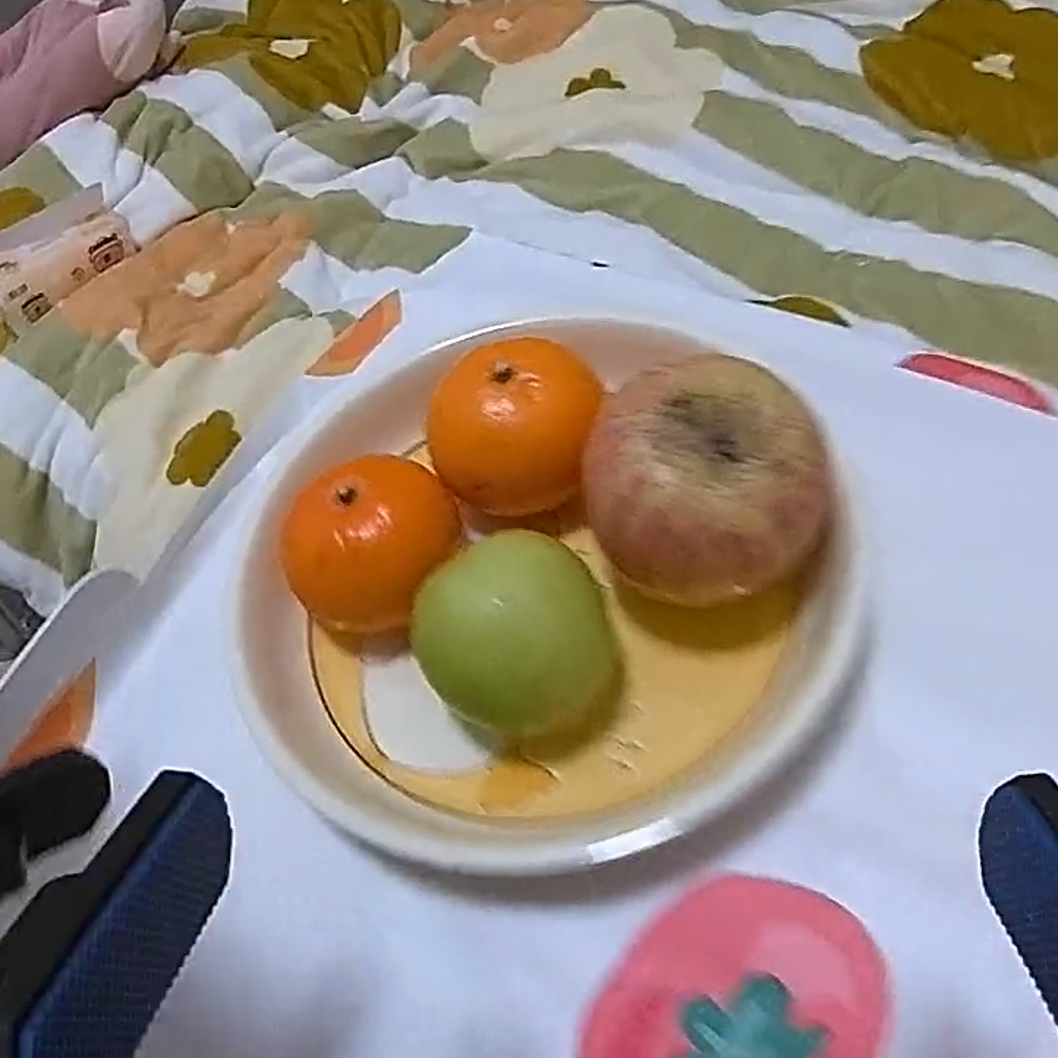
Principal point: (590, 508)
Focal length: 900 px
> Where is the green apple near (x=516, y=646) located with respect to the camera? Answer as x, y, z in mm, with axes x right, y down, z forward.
(-20, 31, 229)
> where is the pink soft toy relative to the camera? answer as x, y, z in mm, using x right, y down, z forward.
(-563, -550, 787)
